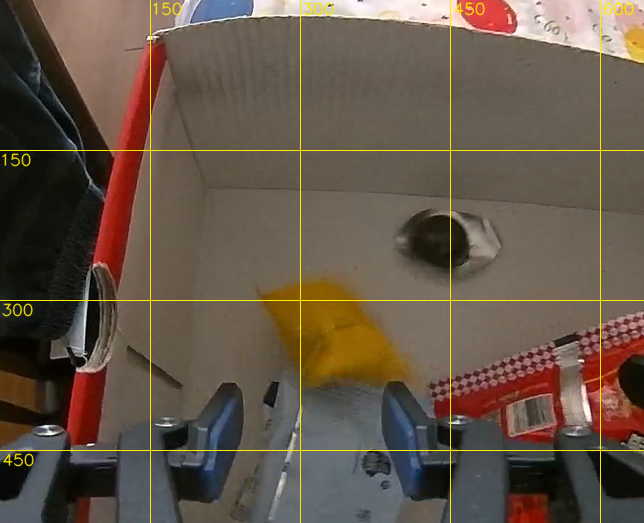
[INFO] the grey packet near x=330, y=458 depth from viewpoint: 186 millimeters
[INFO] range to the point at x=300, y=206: 257 millimeters
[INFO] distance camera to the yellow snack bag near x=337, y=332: 192 millimeters
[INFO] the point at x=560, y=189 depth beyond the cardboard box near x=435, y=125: 33 millimeters
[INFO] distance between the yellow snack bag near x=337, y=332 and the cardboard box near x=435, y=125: 92 millimeters
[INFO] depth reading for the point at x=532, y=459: 92 millimeters
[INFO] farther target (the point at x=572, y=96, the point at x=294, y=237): the point at x=294, y=237
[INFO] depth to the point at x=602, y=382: 177 millimeters
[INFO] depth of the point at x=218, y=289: 243 millimeters
